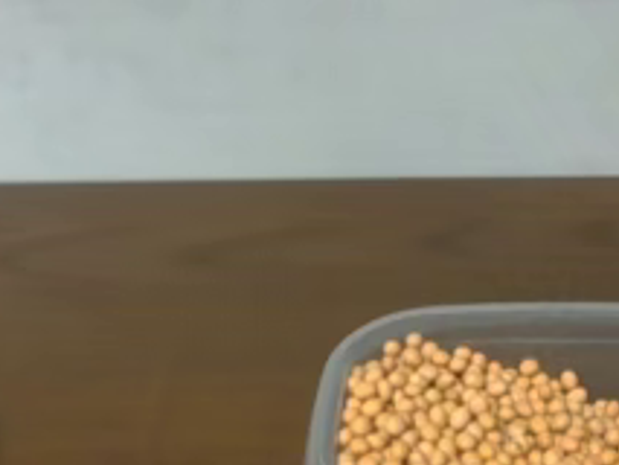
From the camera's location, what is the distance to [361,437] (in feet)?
0.90

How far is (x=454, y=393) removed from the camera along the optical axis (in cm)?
29.8

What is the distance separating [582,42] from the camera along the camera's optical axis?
1.874 feet

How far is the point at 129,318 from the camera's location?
490 millimetres

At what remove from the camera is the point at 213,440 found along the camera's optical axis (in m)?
0.39

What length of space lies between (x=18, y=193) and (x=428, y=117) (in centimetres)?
26.3

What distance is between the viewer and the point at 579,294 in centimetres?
47.2

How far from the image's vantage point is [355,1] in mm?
579

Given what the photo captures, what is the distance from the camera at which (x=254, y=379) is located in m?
0.43

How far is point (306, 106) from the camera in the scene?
24.02 inches

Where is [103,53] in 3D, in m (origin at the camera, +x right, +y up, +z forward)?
(-0.120, 0.106, 0.611)

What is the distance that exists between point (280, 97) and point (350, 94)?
4.3 centimetres

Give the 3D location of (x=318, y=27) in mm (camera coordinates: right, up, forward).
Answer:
(8, 122, 589)

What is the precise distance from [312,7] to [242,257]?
15.8 cm

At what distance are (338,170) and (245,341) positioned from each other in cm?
19.6

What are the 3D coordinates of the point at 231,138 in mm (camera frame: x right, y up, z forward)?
(-46, 58, 625)

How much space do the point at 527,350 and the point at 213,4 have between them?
0.34 m
